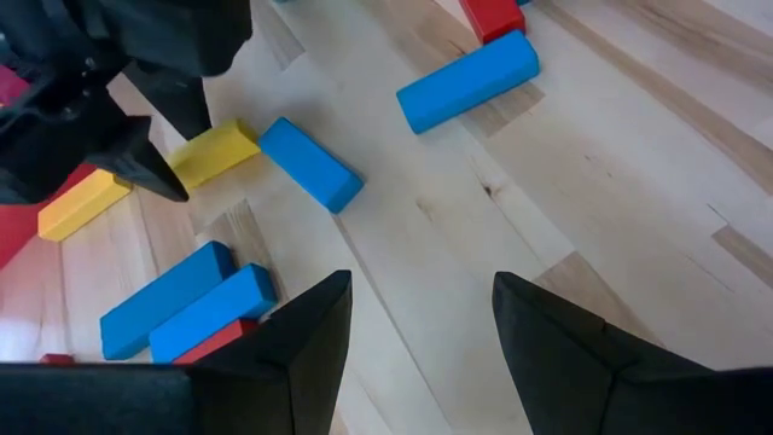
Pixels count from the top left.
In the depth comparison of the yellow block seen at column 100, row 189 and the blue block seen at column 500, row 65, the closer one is the blue block.
